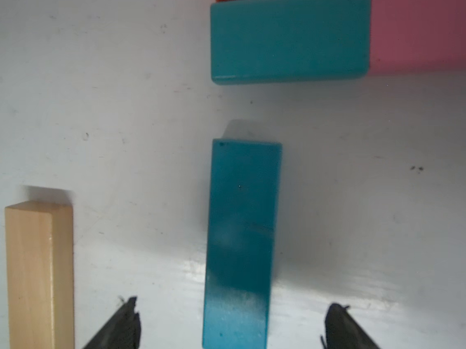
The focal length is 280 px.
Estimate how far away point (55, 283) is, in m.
0.142
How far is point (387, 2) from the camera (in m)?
0.099
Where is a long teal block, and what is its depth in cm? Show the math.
Pixel: (238, 236)
Edge pixels: (207, 248), (273, 253)
Size in the image = √((273 - 207)² + (253 - 248)²) = 66 px
True size ≈ 2.8 cm
Depth = focal length · true size / size in the image = 280 · 2.8 / 66 = 11.9 cm
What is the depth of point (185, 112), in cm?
13.0
